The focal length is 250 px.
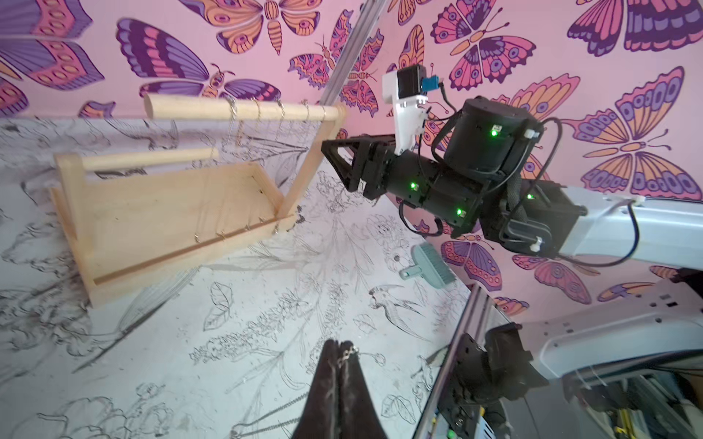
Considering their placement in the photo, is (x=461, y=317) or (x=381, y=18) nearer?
(x=461, y=317)

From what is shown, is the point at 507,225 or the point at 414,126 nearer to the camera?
the point at 507,225

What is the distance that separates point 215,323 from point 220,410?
9.4cm

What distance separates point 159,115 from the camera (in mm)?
191

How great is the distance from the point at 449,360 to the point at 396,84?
1.592 ft

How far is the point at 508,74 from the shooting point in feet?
1.812

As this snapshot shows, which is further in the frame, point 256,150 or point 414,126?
point 256,150

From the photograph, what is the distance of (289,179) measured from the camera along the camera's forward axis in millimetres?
591

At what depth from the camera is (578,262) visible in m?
0.565

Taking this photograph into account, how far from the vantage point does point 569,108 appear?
50.5 centimetres

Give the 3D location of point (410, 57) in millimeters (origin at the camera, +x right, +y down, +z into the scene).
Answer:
(194, -403, 670)

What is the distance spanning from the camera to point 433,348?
0.495 m

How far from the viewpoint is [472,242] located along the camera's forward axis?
0.697m

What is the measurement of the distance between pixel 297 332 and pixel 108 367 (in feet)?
0.716

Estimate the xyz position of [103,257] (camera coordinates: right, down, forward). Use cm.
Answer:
(-30.4, 5.1, 31.8)

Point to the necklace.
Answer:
(348, 352)

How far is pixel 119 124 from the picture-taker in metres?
0.447

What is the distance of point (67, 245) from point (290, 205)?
29.1 centimetres
